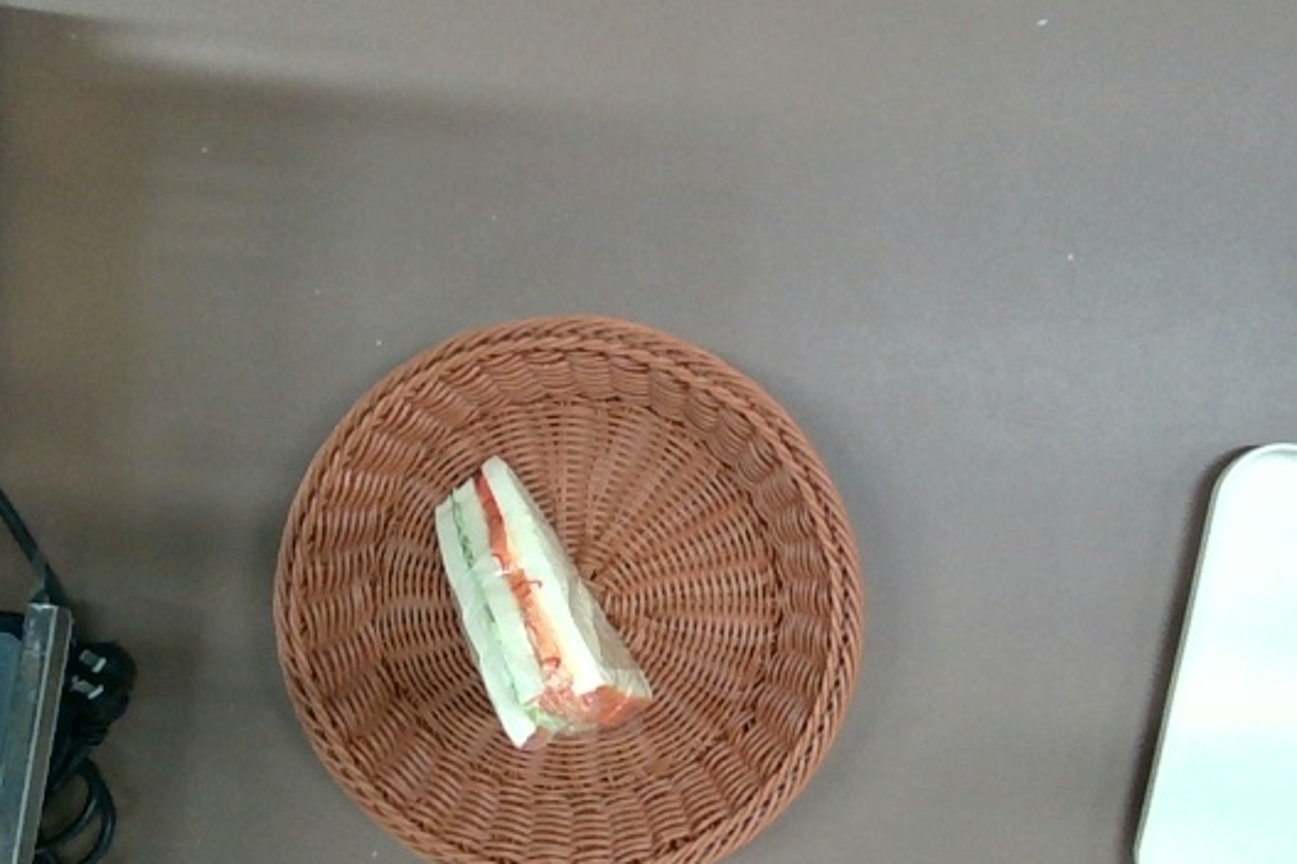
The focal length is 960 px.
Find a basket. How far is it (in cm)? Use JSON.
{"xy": [712, 749], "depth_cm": 51.7}
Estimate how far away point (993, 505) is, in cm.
51.7
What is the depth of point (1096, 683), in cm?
52.6
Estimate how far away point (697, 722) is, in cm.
52.0
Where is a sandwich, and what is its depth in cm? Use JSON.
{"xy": [532, 609], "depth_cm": 42.6}
